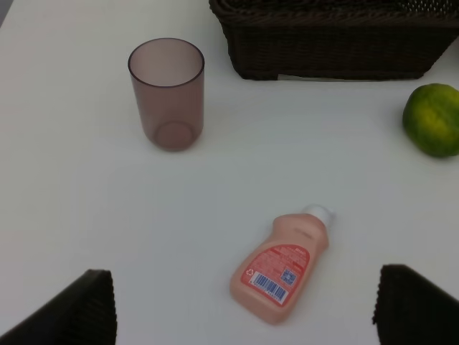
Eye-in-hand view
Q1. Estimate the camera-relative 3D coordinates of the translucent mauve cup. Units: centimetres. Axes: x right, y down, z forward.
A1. (-6.6, -10.9, 43.7)

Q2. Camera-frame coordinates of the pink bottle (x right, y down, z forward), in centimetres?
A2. (2.9, 8.8, 35.3)

